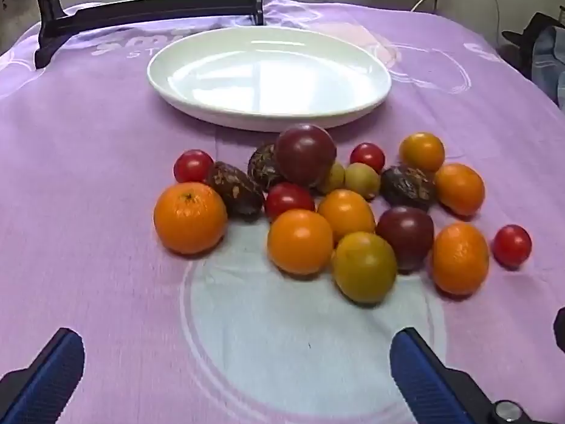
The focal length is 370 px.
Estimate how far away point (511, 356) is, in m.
0.174
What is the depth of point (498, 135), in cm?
33.0
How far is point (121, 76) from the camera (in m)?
0.417
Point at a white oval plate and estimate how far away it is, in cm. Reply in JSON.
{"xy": [266, 79], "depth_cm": 39.5}
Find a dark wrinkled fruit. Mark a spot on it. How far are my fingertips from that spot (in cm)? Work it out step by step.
Where the fingertips would meet: at (234, 325), depth: about 13.1 cm
Dark wrinkled fruit: at (239, 191), depth: about 23.4 cm
Ahead = object depth - fingertip depth = 23.4 - 13.1 = 10.3 cm
Right of the fingertips: about 0.3 cm
Down from the fingertips: about -5.8 cm
Distance = sqrt(ahead^2 + right^2 + down^2) = sqrt(10.3^2 + 0.3^2 + (-5.8)^2) = 11.8 cm
